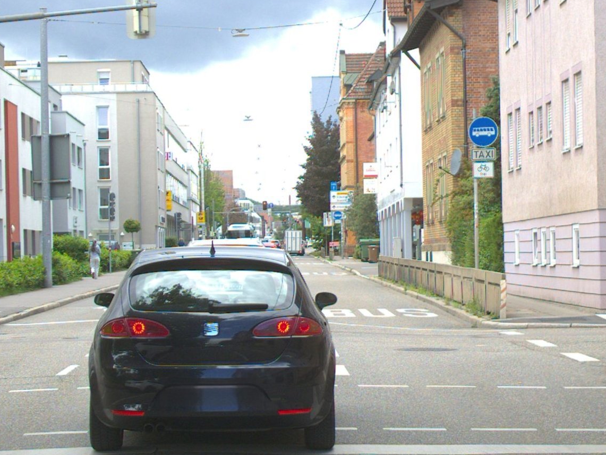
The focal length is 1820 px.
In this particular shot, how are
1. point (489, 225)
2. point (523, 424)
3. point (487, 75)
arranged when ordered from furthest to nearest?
point (487, 75) > point (489, 225) > point (523, 424)

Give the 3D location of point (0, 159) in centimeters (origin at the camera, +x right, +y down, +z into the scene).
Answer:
(-1299, -291, 7825)

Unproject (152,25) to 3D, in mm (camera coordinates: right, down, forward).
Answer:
(-2724, -3625, 32944)

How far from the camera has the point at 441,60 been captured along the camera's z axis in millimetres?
65421

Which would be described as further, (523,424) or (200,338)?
(523,424)

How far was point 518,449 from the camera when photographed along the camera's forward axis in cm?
1307

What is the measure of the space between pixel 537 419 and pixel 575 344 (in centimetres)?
993

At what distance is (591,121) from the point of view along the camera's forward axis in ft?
111

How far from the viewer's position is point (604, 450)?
13.1m

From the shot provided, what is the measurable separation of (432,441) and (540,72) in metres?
27.6

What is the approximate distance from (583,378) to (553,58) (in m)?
19.5

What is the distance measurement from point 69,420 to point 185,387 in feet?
12.2

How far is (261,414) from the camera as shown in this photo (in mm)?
11822

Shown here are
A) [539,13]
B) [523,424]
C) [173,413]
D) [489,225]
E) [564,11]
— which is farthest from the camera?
[489,225]

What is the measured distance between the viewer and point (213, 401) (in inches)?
467

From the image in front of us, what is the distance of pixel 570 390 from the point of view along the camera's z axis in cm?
1840

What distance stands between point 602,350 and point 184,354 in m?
12.9

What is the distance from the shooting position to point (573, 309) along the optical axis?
34.4m

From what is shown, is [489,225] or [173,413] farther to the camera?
[489,225]

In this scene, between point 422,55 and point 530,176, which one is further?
point 422,55

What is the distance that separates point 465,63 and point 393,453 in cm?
4445

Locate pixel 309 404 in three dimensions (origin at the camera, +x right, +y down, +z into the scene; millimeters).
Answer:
(44, 1157, 11951)

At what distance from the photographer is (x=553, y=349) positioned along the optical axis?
956 inches
